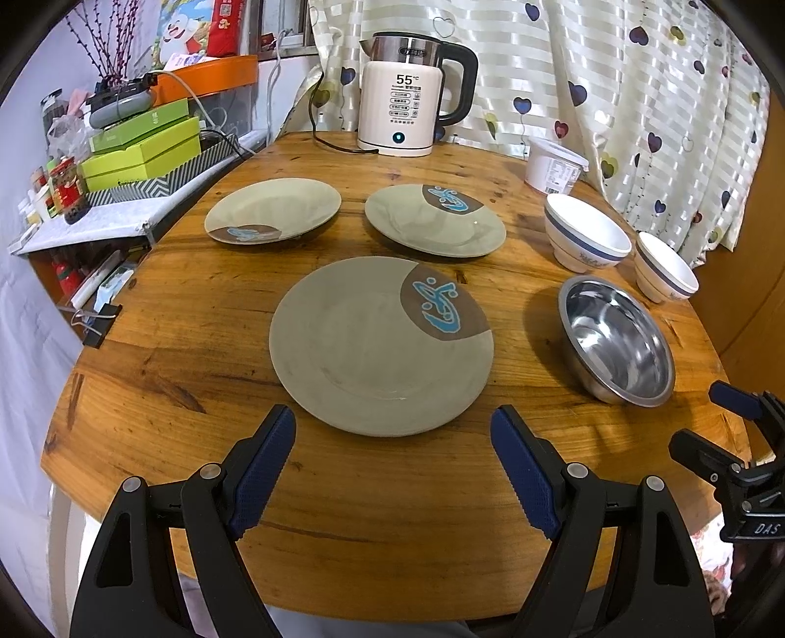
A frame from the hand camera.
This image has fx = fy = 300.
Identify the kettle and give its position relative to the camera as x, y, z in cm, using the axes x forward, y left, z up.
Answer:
(35.8, -1.9, 40.5)
